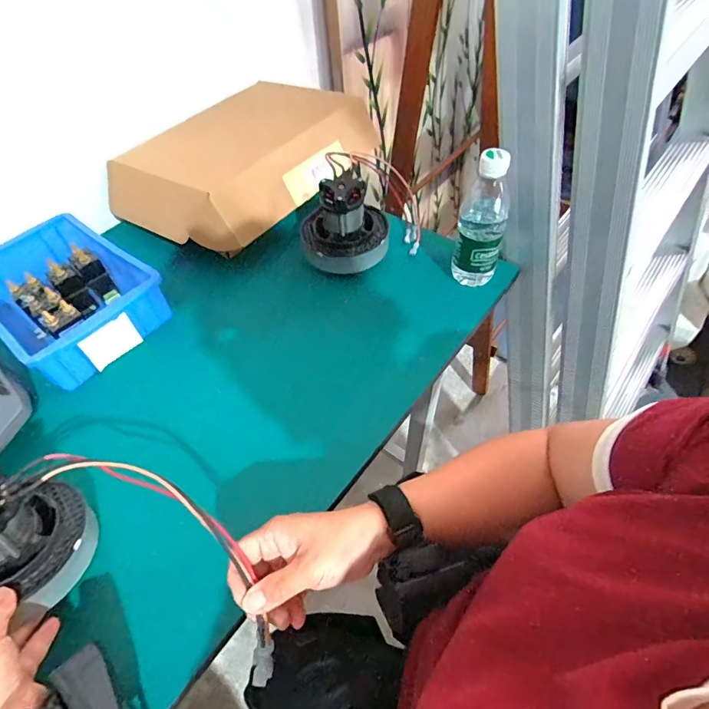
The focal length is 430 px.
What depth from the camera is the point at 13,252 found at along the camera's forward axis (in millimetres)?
597

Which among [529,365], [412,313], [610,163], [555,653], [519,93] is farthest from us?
[610,163]

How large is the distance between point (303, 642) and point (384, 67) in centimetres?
121.1

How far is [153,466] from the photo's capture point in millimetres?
459

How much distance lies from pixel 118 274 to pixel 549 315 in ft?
2.188

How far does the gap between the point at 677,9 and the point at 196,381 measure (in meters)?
0.885

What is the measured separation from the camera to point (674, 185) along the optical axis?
919 millimetres

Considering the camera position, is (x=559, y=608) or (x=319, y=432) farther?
(x=319, y=432)

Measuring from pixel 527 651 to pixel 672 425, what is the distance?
158 mm

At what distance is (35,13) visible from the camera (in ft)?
2.435

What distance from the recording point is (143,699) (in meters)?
0.344

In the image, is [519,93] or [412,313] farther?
[412,313]

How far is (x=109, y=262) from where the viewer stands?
1.985 feet

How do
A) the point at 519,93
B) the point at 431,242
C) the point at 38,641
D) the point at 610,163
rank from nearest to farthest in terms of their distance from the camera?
the point at 38,641 < the point at 519,93 < the point at 431,242 < the point at 610,163

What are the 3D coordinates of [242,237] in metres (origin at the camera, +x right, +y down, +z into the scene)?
(-0.160, -0.167, 0.616)

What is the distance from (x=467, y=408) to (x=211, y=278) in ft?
3.098

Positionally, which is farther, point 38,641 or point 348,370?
point 348,370

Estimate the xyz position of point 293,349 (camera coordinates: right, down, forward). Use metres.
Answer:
(-0.081, -0.007, 0.571)

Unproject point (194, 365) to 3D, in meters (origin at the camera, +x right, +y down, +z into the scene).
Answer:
(-0.204, 0.014, 0.550)

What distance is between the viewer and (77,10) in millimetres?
752

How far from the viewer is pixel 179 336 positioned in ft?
1.875

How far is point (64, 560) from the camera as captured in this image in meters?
0.373

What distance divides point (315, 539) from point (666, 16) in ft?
2.962
